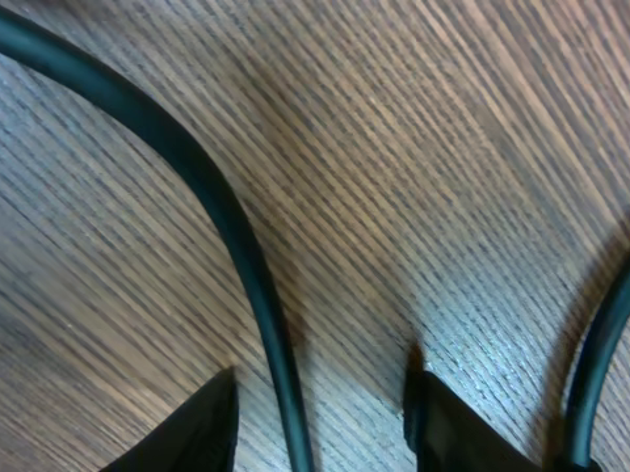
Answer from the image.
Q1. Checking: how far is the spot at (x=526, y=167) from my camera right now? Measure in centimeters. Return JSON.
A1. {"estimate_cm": 8.2}

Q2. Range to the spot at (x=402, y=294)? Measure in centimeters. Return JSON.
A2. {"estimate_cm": 9.1}

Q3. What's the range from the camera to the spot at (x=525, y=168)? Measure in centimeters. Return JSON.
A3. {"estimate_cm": 8.2}

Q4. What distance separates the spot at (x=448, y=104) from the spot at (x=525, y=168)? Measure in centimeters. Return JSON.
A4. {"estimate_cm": 2.0}

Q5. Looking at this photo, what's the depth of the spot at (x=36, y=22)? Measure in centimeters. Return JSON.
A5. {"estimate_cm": 7.4}

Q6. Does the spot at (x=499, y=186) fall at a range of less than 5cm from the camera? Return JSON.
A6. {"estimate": false}

